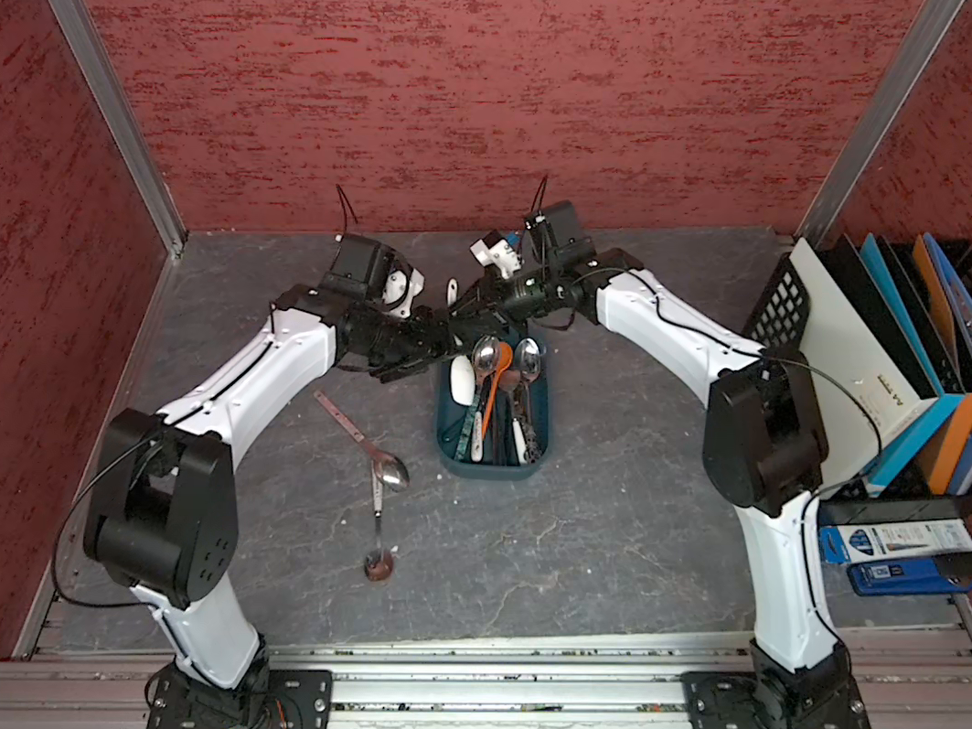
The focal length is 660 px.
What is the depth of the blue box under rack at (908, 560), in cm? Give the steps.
True size: about 9.0 cm
Endpoints: (906, 523), (910, 596)
Size in pixels = sqrt((910 - 906)^2 + (596 - 523)^2) = 73 px
Depth = focal length * true size / size in pixels = 660 * 9.0 / 73 = 81.4 cm
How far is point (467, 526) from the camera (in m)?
0.892
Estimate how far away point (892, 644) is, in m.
0.825
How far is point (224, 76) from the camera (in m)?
1.012
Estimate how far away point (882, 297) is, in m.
0.746
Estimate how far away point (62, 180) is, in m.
0.927
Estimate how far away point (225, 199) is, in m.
1.209
